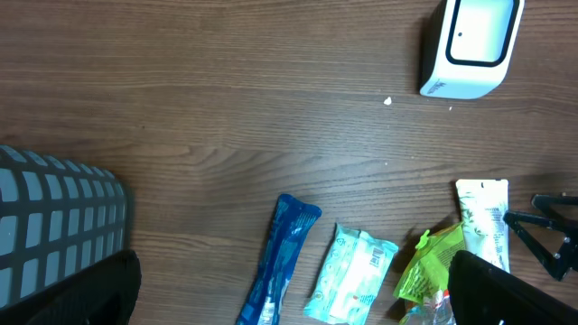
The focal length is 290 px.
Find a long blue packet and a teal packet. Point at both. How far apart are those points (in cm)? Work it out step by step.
Long blue packet: at (298, 215), depth ≈ 37.7 cm
Teal packet: at (359, 255), depth ≈ 37.5 cm
Offset in the image plane ≈ 9.4 cm
Depth offset = 37.7 - 37.5 = 0.2 cm
Straight-line distance = √(offset in the image plane² + depth offset²) = √(9.4² + 0.2²) = 9.4 cm
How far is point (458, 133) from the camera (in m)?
0.41
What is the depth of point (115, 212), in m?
0.34
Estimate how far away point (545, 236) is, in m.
0.40
